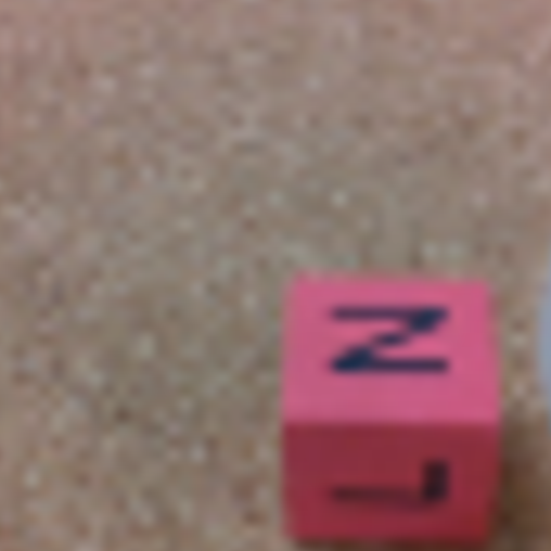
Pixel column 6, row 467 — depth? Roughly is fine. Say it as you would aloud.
Two hundred fifty-three millimetres.
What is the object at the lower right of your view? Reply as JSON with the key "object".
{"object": "pink lettered block"}
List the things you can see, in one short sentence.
I can see a pink block with dark letters on a speckled brown surface, and the edge of something pale bluish-grey at the right.
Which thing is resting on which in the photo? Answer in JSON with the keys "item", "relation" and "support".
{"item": "pink block", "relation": "on", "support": "speckled brown surface"}
